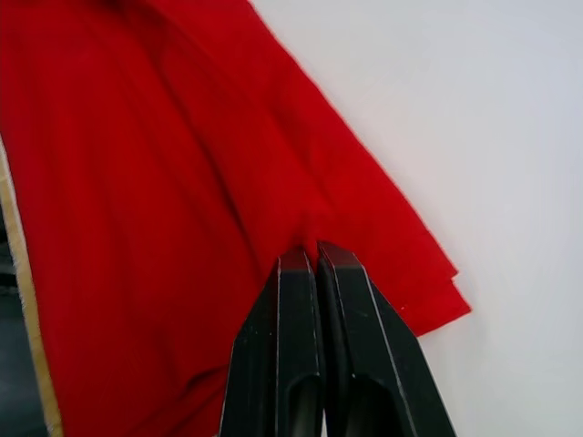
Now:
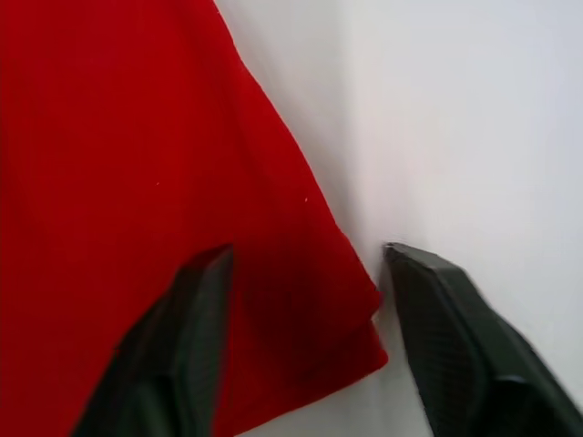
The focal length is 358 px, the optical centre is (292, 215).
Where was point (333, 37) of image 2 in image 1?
[400, 119]
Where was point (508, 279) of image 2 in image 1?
[542, 270]
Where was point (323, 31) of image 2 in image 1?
[393, 115]
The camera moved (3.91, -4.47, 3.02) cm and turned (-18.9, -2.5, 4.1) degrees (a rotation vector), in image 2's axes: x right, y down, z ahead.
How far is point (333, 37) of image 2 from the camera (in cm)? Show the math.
Match in image 1: (400, 119)
Lens distortion: small
Without the rotation = (400, 119) rotated by (18.9, 2.5, -4.1) degrees = (424, -39)
Disparity in x = 424 - 333 = 91 px
Pixels from centre = 424 - 292 = 132 px
Depth = (focal length * move right - pixels from centre * move ahead) / disparity = (358 * 3.91 - 132 * 3.02) / 91 = (1399.78 - 398.64) / 91 = 1001.14 / 91 = 11.0 cm
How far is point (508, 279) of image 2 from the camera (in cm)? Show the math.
Match in image 1: (542, 270)
Lens distortion: small
Without the rotation = (542, 270) rotated by (18.9, 2.5, -4.1) degrees = (569, 131)
Disparity in y = 131 - 279 = -148 px
Pixels from centre = 131 - 215 = -84 px
Depth = (focal length * move down - pixels from centre * move ahead) / disparity = (358 * (-4.47) - (-84) * 3.02) / (-148) = (-1600.26 - (-253.68)) / (-148) = -1346.58 / (-148) = 9.1 cm
